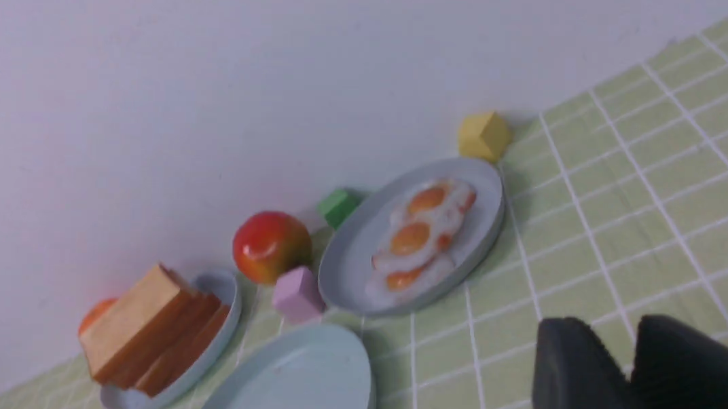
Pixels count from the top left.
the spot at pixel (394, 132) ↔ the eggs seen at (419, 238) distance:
0.140 meters
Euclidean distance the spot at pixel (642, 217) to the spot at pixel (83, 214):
0.574 meters
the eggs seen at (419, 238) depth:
0.511 meters
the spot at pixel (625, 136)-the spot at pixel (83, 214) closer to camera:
the spot at pixel (625, 136)
